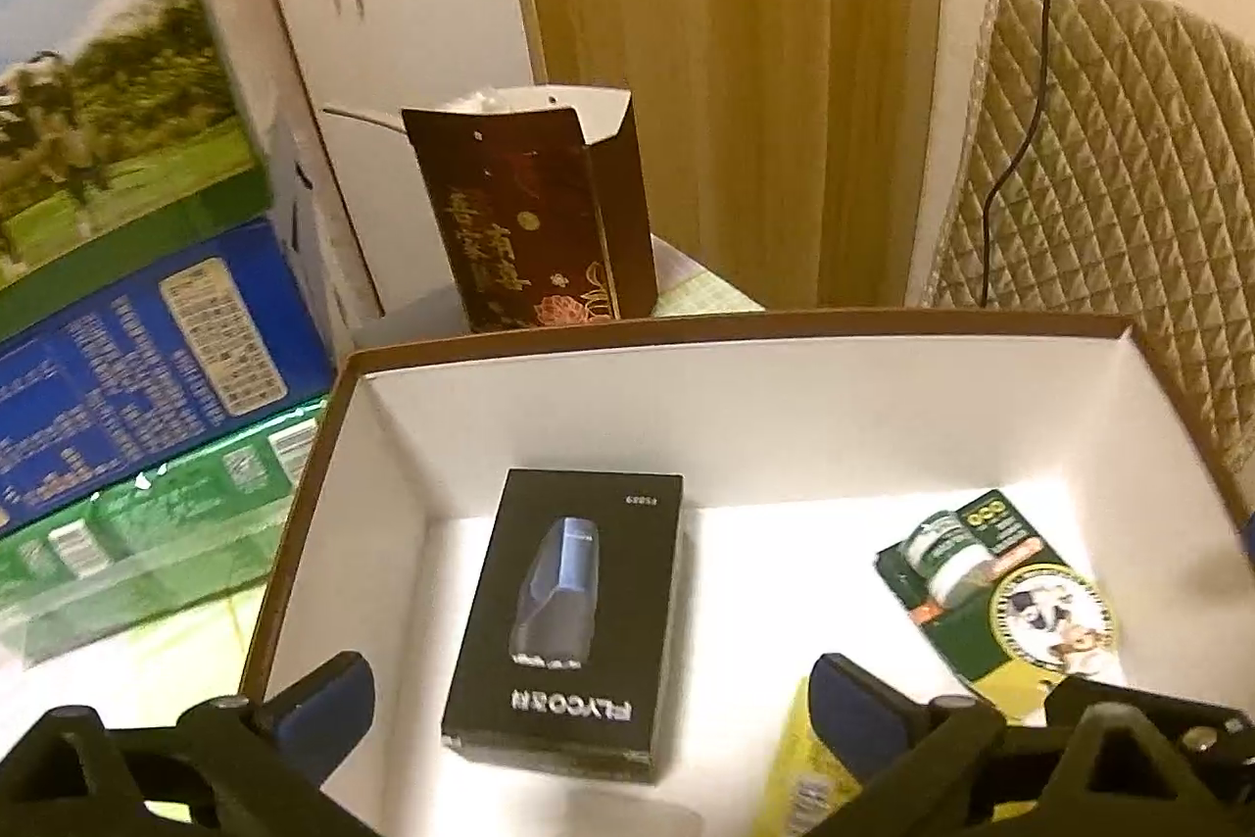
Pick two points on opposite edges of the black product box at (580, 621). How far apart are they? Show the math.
True size ≈ 7.7 cm
Endpoints: (471, 611), (668, 629)
Apparent size = √((668 − 471)² + (629 − 611)²) = 198 px
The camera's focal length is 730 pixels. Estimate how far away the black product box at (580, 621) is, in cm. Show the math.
Depth = focal length × true size ÷ apparent size = 730 × 7.7 ÷ 198 = 28.4 cm
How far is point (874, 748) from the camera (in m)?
0.107
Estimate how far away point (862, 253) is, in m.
0.792
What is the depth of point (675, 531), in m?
0.296
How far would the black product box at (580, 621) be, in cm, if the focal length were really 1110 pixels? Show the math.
Depth = focal length × true size ÷ apparent size = 1110 × 7.7 ÷ 198 = 43.2 cm
